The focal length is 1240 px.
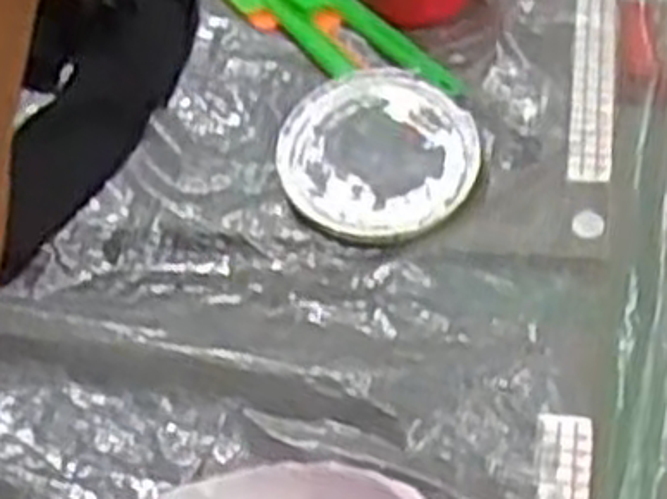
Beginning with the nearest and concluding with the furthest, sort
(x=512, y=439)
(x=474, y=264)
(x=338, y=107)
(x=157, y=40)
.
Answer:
1. (x=512, y=439)
2. (x=474, y=264)
3. (x=338, y=107)
4. (x=157, y=40)

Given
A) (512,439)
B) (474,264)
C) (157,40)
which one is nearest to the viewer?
(512,439)

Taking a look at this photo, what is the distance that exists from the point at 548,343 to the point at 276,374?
16.5 cm

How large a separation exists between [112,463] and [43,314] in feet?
0.398

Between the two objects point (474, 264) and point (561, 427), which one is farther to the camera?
point (474, 264)

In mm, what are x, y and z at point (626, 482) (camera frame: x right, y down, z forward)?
(175, 140, 726)

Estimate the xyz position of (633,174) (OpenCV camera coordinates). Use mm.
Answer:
(208, -52, 851)

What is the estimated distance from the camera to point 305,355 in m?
0.750

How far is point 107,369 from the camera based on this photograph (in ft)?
2.506

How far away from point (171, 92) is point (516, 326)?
1.122ft

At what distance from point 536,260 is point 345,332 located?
0.134m

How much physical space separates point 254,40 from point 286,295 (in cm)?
24.5

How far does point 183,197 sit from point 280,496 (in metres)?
0.570

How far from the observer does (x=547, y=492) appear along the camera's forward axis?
67.8cm

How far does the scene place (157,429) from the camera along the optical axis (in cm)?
73.9

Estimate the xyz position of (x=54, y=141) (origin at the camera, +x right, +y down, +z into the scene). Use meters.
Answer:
(-0.195, -0.075, 0.891)

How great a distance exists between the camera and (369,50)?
92.8cm

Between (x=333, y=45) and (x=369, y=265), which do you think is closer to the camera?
(x=369, y=265)

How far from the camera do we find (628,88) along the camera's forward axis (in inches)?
35.78

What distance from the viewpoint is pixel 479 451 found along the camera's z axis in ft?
2.285

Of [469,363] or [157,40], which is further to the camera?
[157,40]

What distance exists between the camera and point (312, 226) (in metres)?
0.826

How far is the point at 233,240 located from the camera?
829mm
